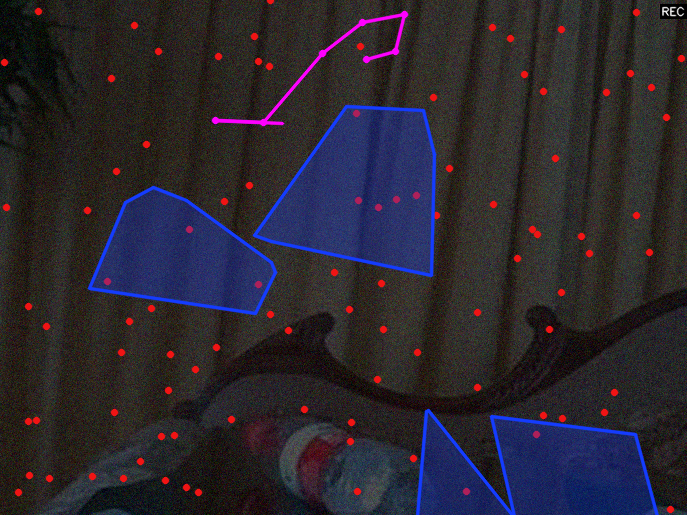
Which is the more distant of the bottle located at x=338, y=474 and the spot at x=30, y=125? spot at x=30, y=125
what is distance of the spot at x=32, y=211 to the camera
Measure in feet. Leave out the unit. 8.4
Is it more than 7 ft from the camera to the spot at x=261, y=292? Yes
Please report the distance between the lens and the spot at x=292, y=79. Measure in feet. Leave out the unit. 8.6
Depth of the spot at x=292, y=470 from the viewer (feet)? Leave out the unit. 2.0
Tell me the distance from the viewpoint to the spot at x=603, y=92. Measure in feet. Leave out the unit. 8.7
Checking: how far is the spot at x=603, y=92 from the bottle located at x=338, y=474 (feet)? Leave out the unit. 7.7
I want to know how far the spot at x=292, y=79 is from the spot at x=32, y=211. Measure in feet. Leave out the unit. 3.0
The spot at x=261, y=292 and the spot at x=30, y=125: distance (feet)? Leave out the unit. 2.9
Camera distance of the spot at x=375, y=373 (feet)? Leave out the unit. 8.5
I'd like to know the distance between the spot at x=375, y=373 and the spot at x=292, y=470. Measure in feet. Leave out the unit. 6.5
